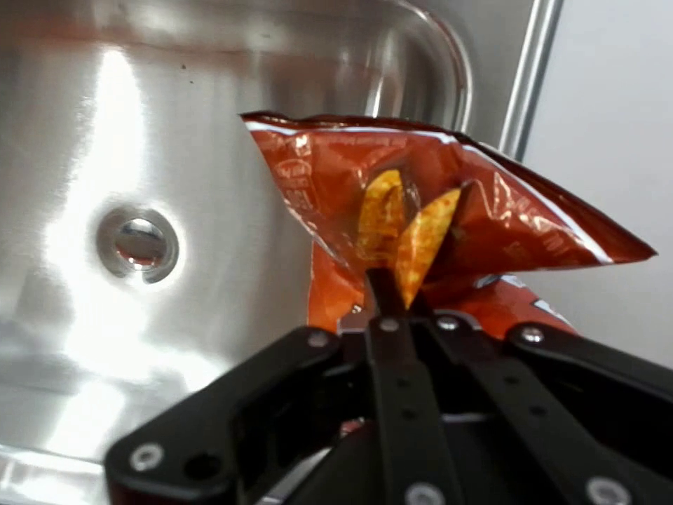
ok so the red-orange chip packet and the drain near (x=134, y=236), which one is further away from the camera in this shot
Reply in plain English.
Comparing how far the red-orange chip packet and the drain near (x=134, y=236) are from the camera, the farther is the drain.
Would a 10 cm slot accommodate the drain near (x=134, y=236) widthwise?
Yep
